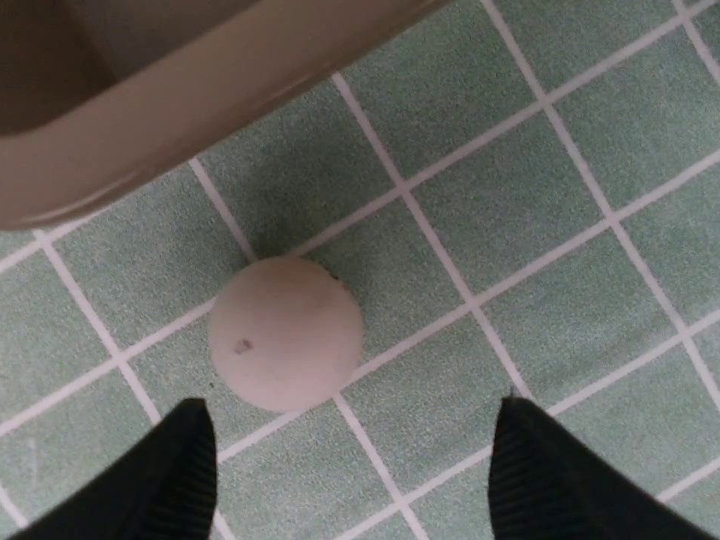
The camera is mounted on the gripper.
Input: Camera-to-spot at <109, 31> range? In millimetres, please.
Output: 181mm
Input: Tell me how far into the scene the spot at <247, 300> sits, measured from the camera. In millimetres, please.
Output: 159mm
Input: what depth is the spot at <347, 433> at
In millimetres, please.
Output: 194mm
Input: From where this photo was taken, how far away is the spot at <519, 91>? In millimetres, please.
Output: 194mm
Input: Find the distance between the spot at <635, 427> and the spot at <519, 91>. In millimetres, please.
Output: 102mm
